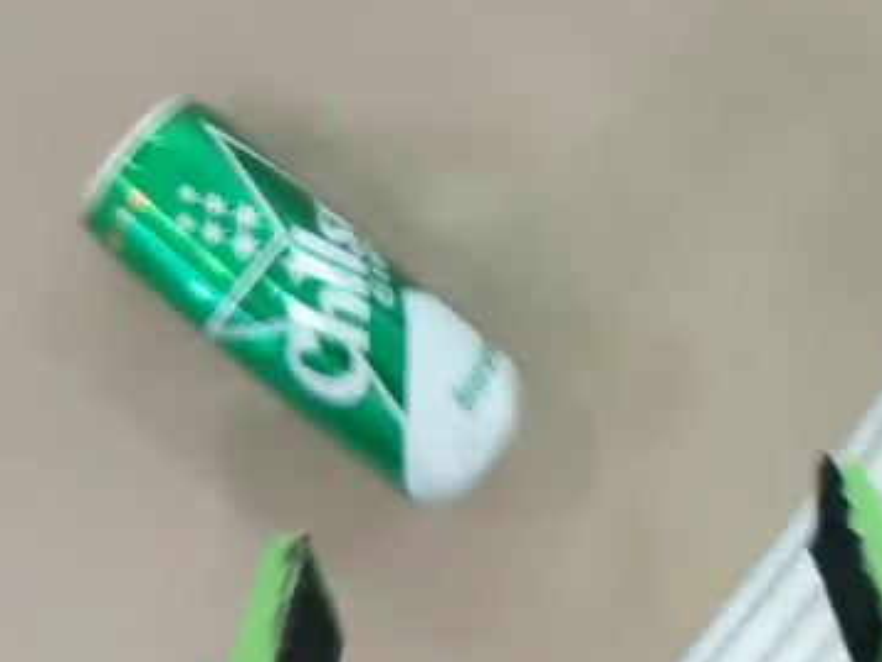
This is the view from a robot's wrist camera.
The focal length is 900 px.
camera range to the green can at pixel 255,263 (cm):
23
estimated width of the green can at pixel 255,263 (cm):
5
